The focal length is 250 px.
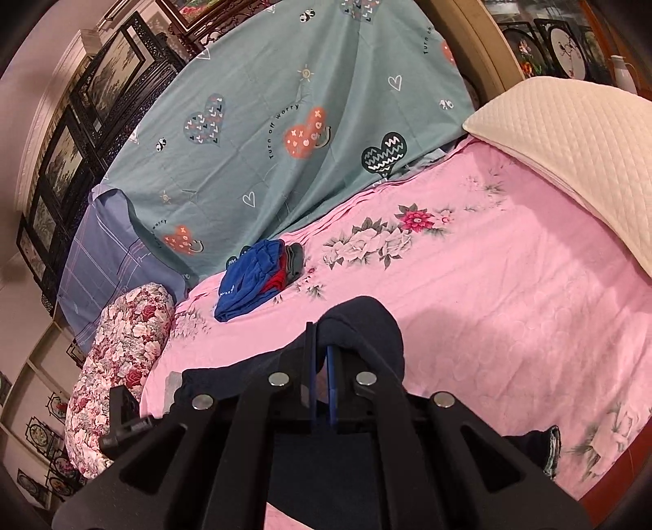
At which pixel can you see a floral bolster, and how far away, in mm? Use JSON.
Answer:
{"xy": [118, 367], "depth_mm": 580}

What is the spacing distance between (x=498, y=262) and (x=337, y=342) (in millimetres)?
326

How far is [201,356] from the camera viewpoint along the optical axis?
0.57 m

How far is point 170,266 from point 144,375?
0.44 metres

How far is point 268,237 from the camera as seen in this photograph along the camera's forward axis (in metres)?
0.79

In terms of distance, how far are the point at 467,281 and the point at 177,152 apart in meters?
0.84

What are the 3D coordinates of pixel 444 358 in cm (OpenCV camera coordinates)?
(13.9, 10.6, 24.9)

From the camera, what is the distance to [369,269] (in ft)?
1.50

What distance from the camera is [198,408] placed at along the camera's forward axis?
0.200ft

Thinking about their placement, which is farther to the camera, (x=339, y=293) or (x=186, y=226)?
(x=186, y=226)

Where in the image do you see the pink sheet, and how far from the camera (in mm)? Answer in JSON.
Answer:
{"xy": [489, 306], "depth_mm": 264}

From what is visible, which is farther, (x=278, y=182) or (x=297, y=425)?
(x=278, y=182)

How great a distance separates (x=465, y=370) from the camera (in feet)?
0.73

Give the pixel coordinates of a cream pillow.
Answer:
(571, 146)

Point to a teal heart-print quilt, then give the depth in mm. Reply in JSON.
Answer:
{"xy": [285, 122], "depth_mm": 614}

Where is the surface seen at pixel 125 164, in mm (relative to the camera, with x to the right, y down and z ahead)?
(-718, -370, 642)

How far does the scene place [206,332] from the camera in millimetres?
648

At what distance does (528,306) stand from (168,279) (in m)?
1.09

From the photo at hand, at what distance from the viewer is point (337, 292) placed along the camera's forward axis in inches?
18.03

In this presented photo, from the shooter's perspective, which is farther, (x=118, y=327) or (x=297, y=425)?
(x=118, y=327)

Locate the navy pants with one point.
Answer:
(363, 326)

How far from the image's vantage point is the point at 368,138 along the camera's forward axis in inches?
25.19
